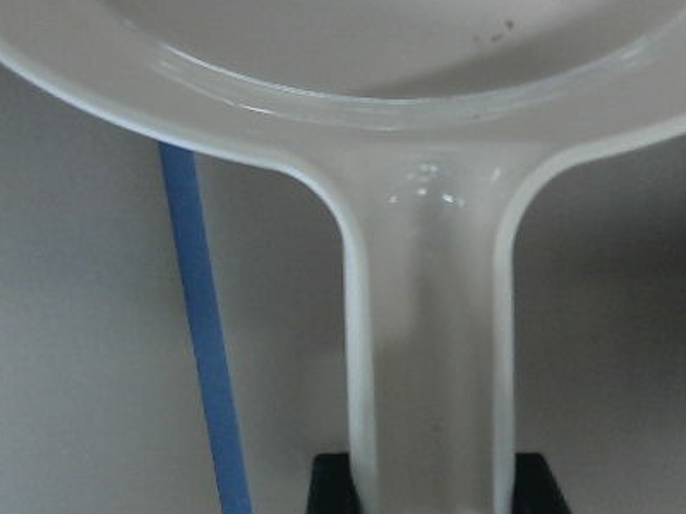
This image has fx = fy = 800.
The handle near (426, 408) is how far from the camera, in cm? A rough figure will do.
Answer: It's roughly 14 cm from the lens.
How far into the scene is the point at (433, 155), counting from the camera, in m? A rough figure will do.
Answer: About 0.15 m from the camera.
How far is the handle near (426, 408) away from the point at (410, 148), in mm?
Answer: About 47 mm.
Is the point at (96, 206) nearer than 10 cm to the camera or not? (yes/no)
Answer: no
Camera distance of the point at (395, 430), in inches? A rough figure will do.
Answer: Somewhere near 6 in.
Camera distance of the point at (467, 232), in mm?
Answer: Somewhere near 144 mm.
